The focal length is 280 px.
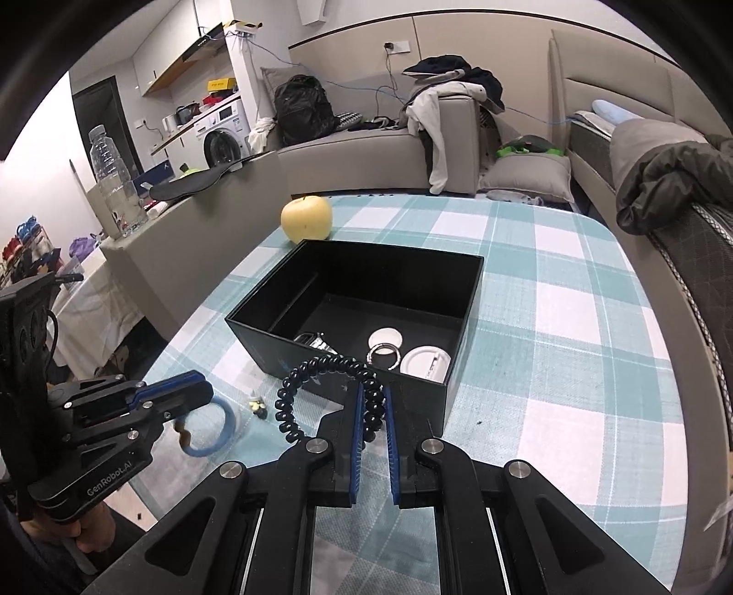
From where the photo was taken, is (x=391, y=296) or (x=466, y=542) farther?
(x=391, y=296)

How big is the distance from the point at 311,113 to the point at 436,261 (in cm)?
157.9

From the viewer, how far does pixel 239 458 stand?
19.0 cm

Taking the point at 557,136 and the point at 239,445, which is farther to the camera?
the point at 557,136

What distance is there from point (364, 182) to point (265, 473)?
1514 millimetres

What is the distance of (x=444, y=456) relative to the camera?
7.3 cm

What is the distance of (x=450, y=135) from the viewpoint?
1.032m

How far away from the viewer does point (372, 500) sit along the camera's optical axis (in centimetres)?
15.9

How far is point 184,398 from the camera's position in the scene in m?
0.142

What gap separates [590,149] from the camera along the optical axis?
0.832m

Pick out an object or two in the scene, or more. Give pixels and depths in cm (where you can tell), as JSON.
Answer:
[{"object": "black open box", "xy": [260, 343], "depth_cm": 19.9}, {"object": "metal ring", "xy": [383, 354]}, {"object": "black spiral coil band", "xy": [320, 371]}, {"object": "small yellow-and-black trinket", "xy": [258, 404], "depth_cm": 21.8}, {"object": "light blue ring", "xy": [215, 430]}, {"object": "yellow apple", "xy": [305, 217], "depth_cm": 36.1}]

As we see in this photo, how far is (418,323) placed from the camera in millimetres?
261

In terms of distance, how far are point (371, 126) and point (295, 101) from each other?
18.68 inches

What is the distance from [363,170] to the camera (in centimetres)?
131.4

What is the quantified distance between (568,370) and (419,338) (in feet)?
0.453

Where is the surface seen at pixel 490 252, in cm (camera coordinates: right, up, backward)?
(14.3, 8.1, -32.6)

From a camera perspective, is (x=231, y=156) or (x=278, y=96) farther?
(x=231, y=156)

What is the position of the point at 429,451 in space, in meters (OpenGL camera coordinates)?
(0.016, -0.039, -0.075)
